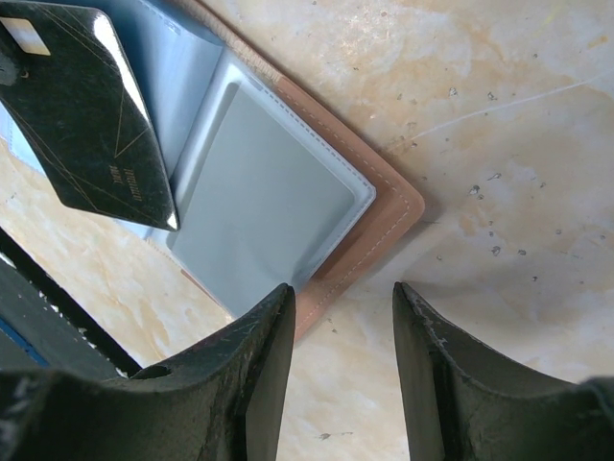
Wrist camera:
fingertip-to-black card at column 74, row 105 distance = 0.105 meters
